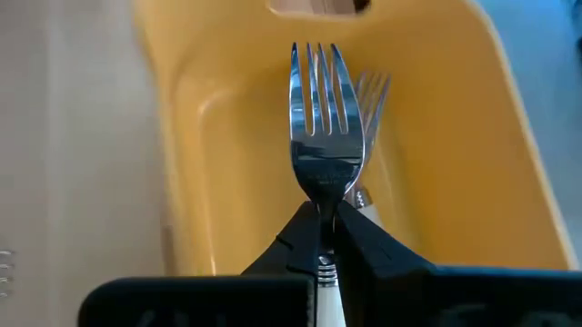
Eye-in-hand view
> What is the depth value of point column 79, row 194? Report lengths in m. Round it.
~0.13 metres
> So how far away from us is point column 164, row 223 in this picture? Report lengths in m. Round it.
~0.14 metres
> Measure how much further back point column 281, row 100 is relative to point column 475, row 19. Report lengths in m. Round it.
~0.04 metres
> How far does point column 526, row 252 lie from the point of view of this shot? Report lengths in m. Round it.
~0.12 metres
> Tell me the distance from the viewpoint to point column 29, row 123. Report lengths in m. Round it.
~0.13 metres
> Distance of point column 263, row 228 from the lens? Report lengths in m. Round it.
~0.15 metres
